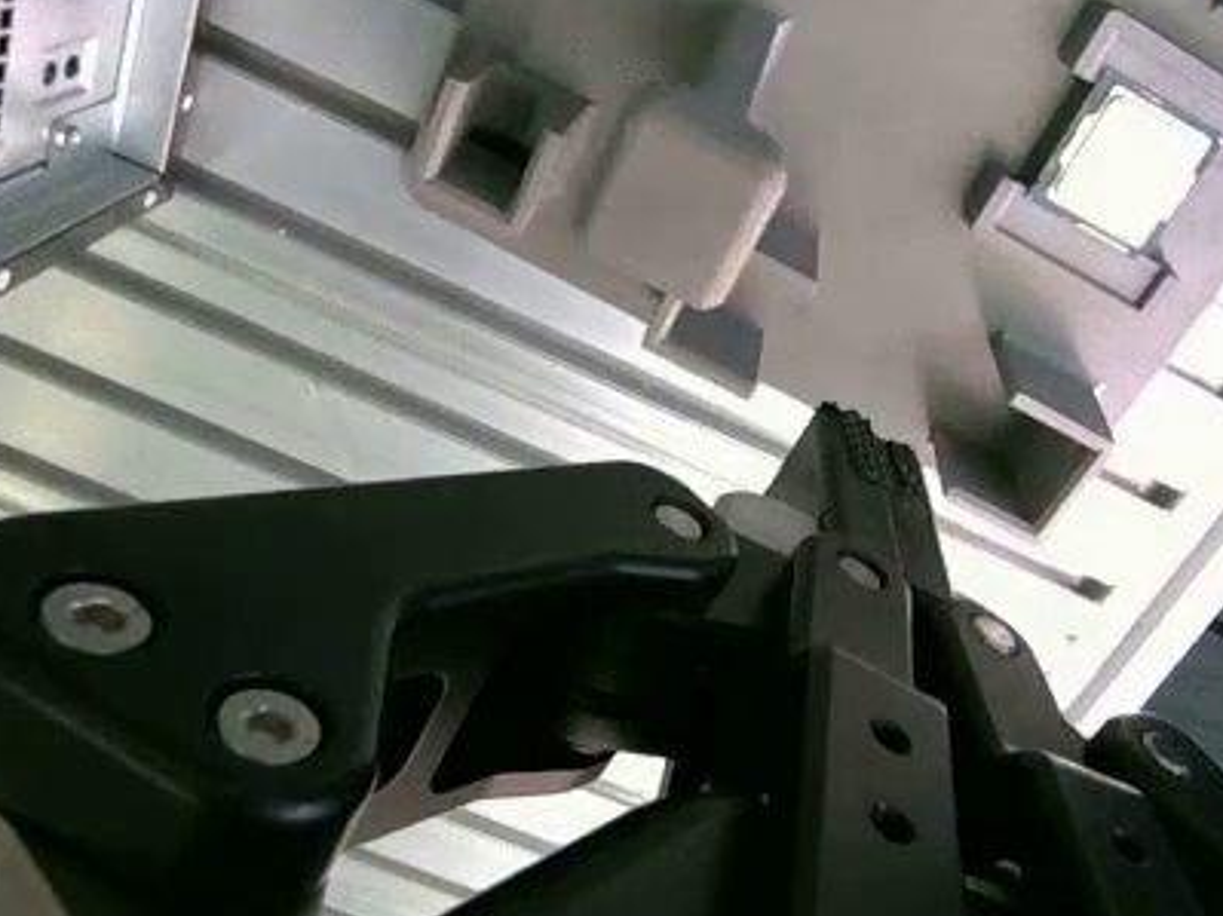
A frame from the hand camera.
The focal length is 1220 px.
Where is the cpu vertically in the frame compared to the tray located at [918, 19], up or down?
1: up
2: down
2
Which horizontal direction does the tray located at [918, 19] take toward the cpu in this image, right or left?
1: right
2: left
1
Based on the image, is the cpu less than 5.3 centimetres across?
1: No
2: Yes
2
